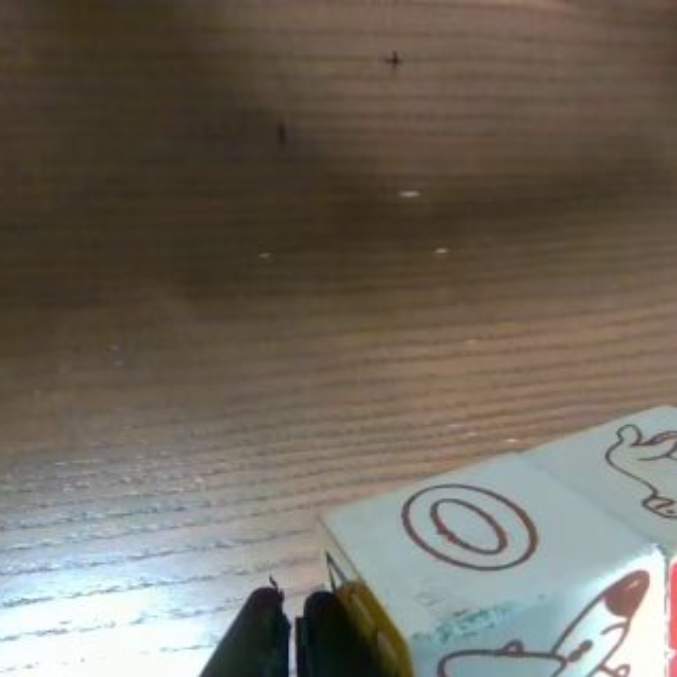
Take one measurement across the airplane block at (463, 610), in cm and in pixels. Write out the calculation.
True size ≈ 3.7 cm
Opposite edges: (351, 610), (663, 610)
Size in the image = 663 − 351 = 312 px
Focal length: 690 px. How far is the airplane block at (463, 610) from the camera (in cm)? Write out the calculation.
Distance from the camera = focal length × true size ÷ size in the image = 690 × 3.7 ÷ 312 = 8.2 cm
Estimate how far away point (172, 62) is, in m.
0.17
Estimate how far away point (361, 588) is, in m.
0.08
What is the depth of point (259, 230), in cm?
17.4
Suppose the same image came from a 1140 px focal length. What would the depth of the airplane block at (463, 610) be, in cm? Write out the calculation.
Distance from the camera = focal length × true size ÷ size in the image = 1140 × 3.7 ÷ 312 = 13.5 cm
